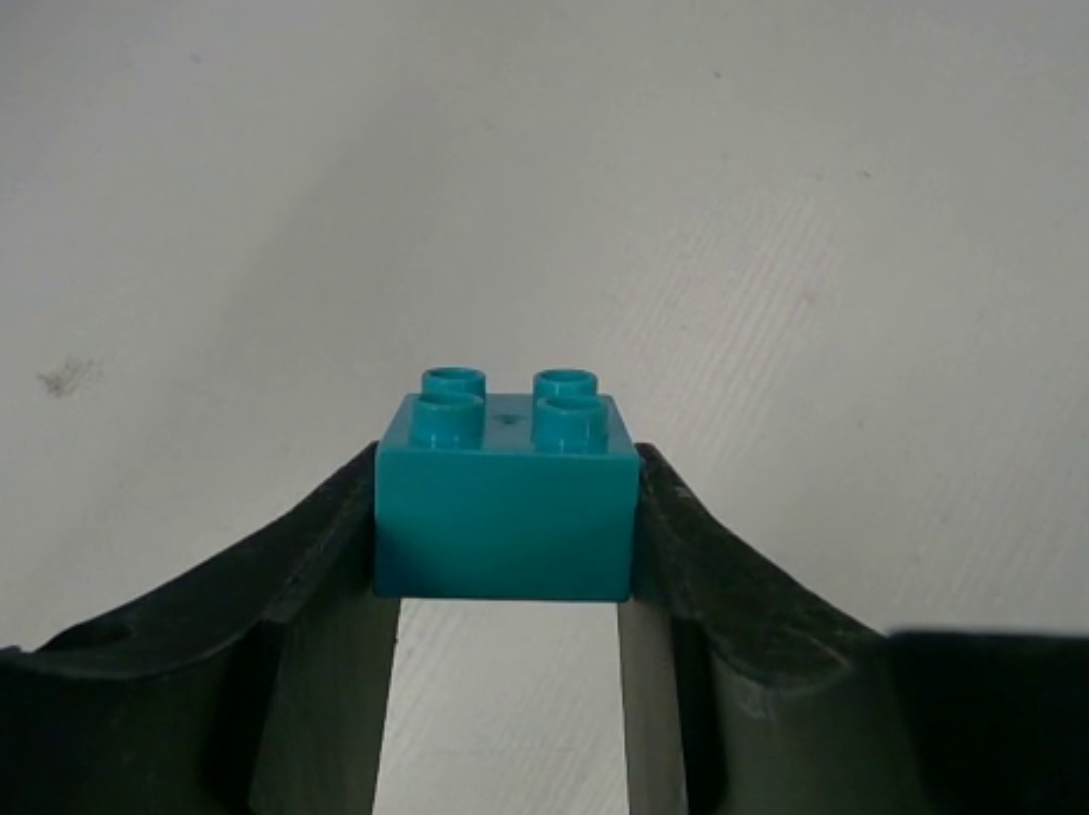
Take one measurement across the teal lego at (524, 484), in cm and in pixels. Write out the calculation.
Physical span ≈ 3.1 cm
Edge pixels: (375, 480), (636, 487)
Apparent span = √((636 - 375)² + (487 - 480)²) = 261 px
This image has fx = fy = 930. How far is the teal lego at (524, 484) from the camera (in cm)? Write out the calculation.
Depth = focal length × physical span / apparent span = 930 × 3.1 / 261 = 11.0 cm
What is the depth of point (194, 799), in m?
0.06
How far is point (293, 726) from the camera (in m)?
0.08
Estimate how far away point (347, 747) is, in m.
0.10
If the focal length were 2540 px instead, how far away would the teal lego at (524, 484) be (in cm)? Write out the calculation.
Depth = focal length × physical span / apparent span = 2540 × 3.1 / 261 = 30.2 cm
